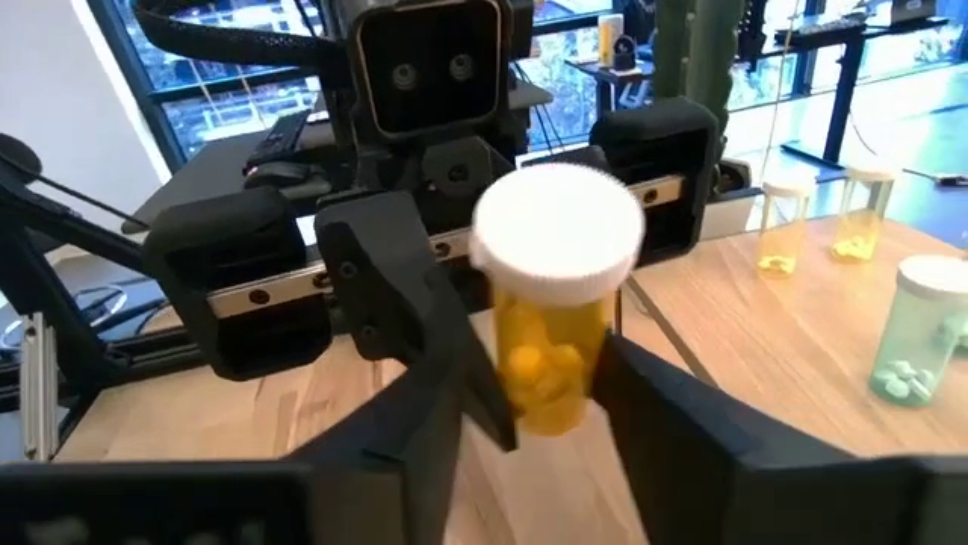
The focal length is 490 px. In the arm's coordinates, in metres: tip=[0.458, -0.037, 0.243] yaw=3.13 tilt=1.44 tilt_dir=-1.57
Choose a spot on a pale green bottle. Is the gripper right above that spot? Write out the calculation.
Pale green bottle: pixel (915, 341)
Spot straight below the gripper: (541, 356)
Gap right in the picture ≈ 0.155 m
Gap up in the picture ≈ 0.076 m
Picture right, in the arm's axes = (cos(yaw), sin(yaw)) = (cos(3.13), sin(3.13)) = (-1.000, 0.012)
Picture up, in the arm's axes = (-sin(yaw), cos(yaw)) = (-0.012, -1.000)
Move = gap right × picture right + gap up × picture up = 0.155 × (-1.000, 0.012) + 0.076 × (-0.012, -1.000) = (-0.156, -0.074) m
Target = tip + move = (0.458, -0.037) + (-0.156, -0.074) = (0.302, -0.111) m
Distance to move = √((-0.156)² + (-0.074)²) = 0.173 m
Lined up (within 0.02 m)? 0.173 ≥ 0.02, so no
